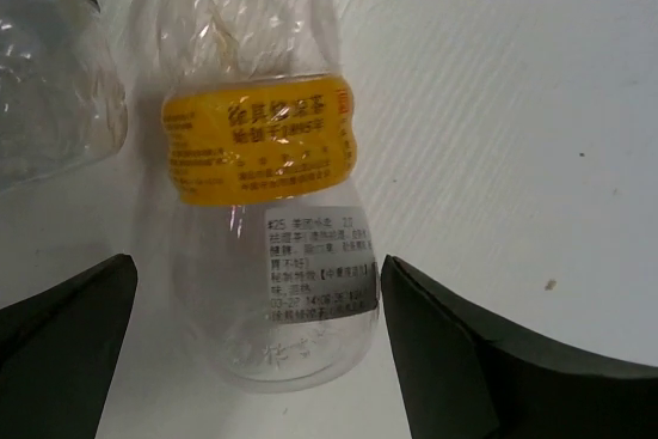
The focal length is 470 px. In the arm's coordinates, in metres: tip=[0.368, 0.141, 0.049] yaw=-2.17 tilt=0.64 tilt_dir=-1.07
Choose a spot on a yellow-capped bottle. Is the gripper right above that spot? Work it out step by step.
Yellow-capped bottle: at (277, 282)
Going straight down, the gripper lands at: (256, 263)
Gap right in the image ≈ -0.002 m
Gap up in the image ≈ 0.008 m, after correcting for the viewing angle (in raw pixels, the point is below the landing spot)
Image right, in the arm's axes = (cos(yaw), sin(yaw)) = (cos(-2.17), sin(-2.17)) = (-0.564, -0.826)
Image up, in the arm's axes = (-sin(yaw), cos(yaw)) = (0.826, -0.564)
Move = gap right × image right + gap up × image up = -0.002 × (-0.564, -0.826) + 0.008 × (0.826, -0.564) = (0.008, -0.003) m
Target = tip + move = (0.368, 0.141) + (0.008, -0.003) = (0.376, 0.138) m
Distance to move = √(0.008² + (-0.003)²) = 0.009 m
Lined up (within 0.02 m)? 0.009 < 0.02, so yes
